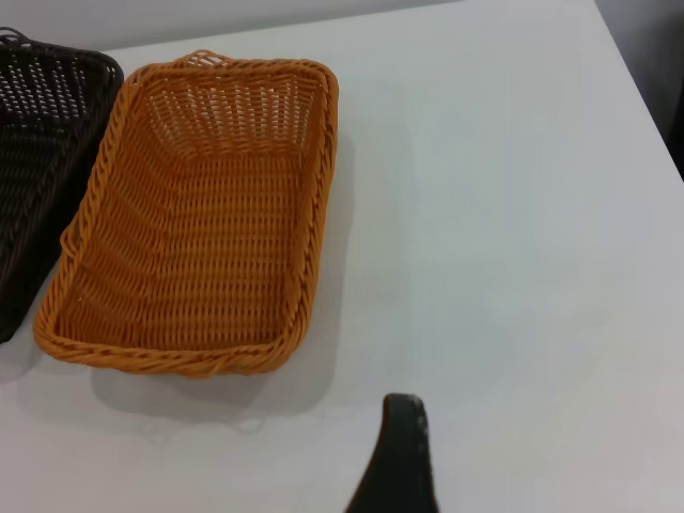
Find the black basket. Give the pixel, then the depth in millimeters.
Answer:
(43, 139), 672 millimeters

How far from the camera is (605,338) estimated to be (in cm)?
49.4

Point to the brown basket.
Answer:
(192, 247)

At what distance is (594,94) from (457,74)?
5.20 inches

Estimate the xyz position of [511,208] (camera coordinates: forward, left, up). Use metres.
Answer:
(0.566, -0.152, 0.046)

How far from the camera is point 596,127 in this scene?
60.4 centimetres

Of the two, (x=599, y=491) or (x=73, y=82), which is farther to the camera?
(x=73, y=82)

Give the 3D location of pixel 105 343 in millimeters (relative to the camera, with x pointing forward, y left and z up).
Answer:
(501, 177, -62)

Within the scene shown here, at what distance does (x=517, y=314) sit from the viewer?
512 mm

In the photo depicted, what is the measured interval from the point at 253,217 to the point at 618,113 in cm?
35.1

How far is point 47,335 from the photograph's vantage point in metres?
0.446

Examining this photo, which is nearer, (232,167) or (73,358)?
(73,358)

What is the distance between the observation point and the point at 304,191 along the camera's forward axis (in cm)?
57.2

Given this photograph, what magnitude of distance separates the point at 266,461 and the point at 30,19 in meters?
0.636

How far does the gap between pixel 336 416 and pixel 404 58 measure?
390 mm

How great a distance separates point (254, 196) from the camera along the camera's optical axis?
60.1cm

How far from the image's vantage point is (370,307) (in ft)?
1.737

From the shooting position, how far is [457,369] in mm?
493

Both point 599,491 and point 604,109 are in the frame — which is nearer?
point 599,491
